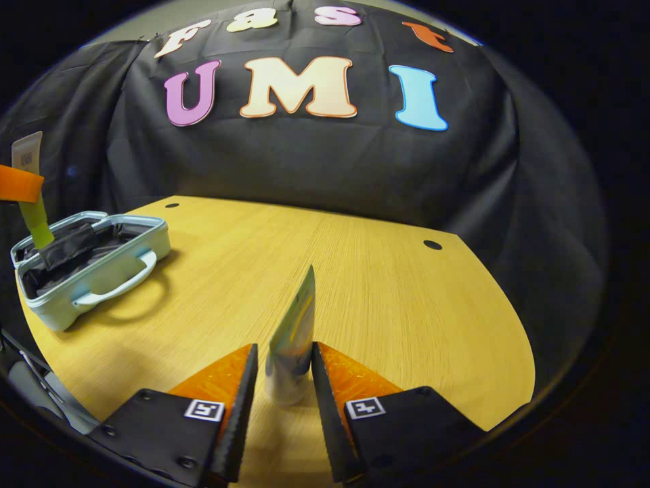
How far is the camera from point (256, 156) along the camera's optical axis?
63.6cm

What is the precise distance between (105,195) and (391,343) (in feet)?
4.127

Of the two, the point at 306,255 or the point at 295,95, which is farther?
the point at 295,95

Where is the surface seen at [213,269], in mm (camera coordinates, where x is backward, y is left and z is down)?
(-353, 201, 53)

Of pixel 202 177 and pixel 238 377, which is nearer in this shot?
pixel 238 377

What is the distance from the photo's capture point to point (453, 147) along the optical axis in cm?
55.4

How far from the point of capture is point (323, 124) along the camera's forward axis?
576 millimetres

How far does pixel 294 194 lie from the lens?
0.692 meters

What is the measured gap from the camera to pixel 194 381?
0.075 metres

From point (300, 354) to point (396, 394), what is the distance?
6.4 cm

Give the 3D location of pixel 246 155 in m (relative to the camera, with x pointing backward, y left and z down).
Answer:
(-0.634, 0.250, -0.340)

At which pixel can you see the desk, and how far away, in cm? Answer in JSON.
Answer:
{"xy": [392, 305], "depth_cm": 32.9}

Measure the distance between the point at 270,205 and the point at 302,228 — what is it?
0.222m

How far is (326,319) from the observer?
0.286 m

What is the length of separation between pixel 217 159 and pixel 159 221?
1.412 feet

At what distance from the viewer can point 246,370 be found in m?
0.095

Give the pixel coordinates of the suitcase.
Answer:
[94,261]

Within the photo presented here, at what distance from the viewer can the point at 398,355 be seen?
0.235 meters

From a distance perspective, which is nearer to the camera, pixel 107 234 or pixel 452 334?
pixel 452 334
